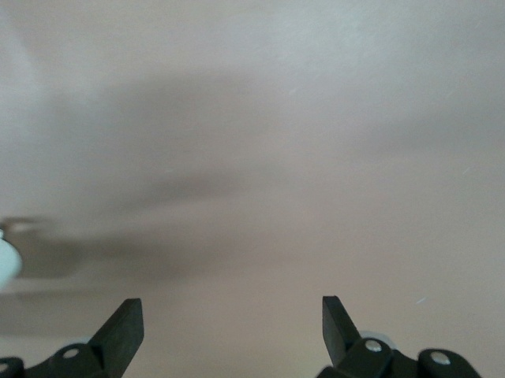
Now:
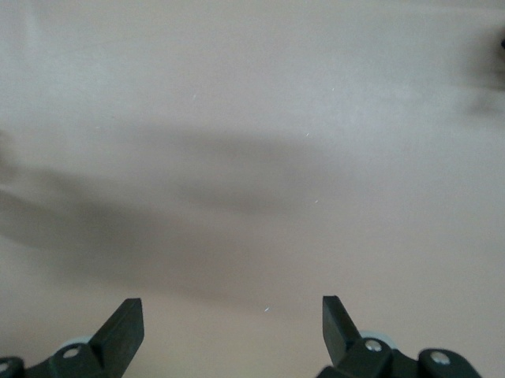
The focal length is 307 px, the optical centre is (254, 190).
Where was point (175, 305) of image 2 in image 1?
[316, 332]
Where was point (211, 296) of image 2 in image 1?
[356, 309]
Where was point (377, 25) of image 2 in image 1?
out of view
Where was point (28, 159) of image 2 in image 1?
[86, 241]
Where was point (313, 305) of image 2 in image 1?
[472, 280]
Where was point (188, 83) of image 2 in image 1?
[280, 77]
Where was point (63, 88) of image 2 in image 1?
[104, 139]
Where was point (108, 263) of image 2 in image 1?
[226, 318]
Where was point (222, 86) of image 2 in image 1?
[327, 68]
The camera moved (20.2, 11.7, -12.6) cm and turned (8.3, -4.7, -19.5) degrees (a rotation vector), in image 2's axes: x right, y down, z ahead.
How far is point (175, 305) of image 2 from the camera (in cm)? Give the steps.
Match in image 1: (316, 332)
Lens distortion: small
Corrected for the turn = (316, 332) rotated by (-8.3, 4.7, 19.5) degrees = (284, 411)
Parallax in x = 284 - 175 = 109 px
Pixels from centre = 284 - 254 = 30 px
Depth = (focal length · move right - pixels from centre · move ahead) / parallax = (307 · 20.2 - 30 · (-12.6)) / 109 = (6201.4 - (-378)) / 109 = 6579.4 / 109 = 60.4 cm
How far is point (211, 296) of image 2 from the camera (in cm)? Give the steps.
Match in image 1: (356, 309)
Lens distortion: small
Corrected for the turn = (356, 309) rotated by (-8.3, 4.7, 19.5) degrees = (335, 403)
Parallax in x = 335 - 211 = 124 px
Pixels from centre = 335 - 254 = 81 px
Depth = (focal length · move right - pixels from centre · move ahead) / parallax = (307 · 20.2 - 81 · (-12.6)) / 124 = (6201.4 - (-1020.6)) / 124 = 7222 / 124 = 58.2 cm
